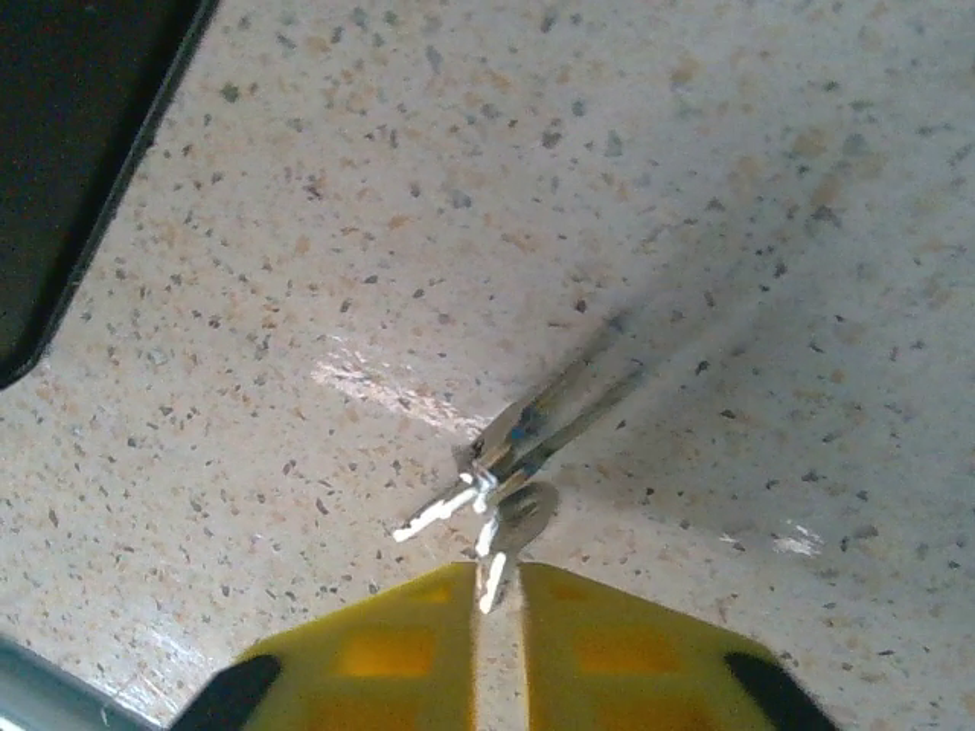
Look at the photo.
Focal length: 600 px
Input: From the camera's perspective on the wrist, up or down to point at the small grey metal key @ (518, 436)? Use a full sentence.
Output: To aim directly at the small grey metal key @ (518, 436), the end effector must shift, in its own camera frame, up.
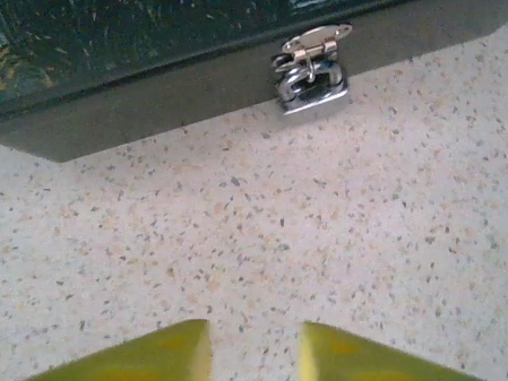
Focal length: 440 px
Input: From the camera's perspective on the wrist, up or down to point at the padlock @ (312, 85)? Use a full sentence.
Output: To aim directly at the padlock @ (312, 85), the end effector must shift, in its own camera frame, up.
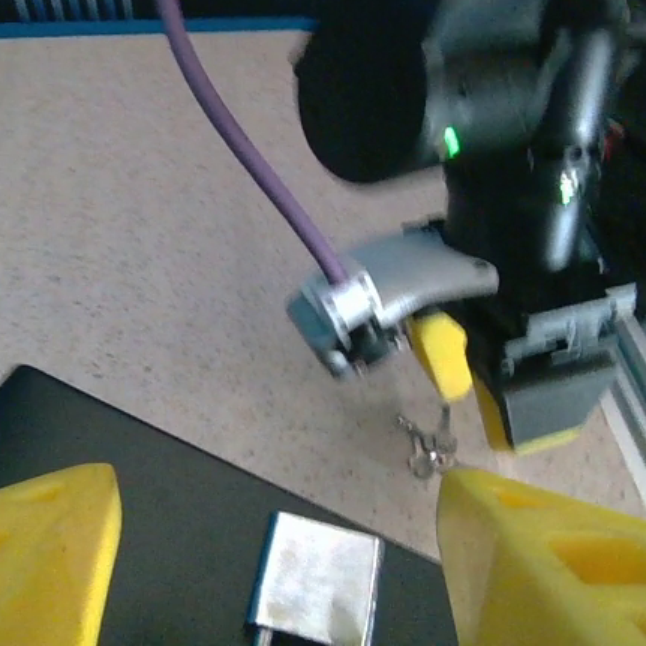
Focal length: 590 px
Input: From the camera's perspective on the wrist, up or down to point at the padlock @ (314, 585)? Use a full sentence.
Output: To aim directly at the padlock @ (314, 585), the end effector must shift, in its own camera frame, down.
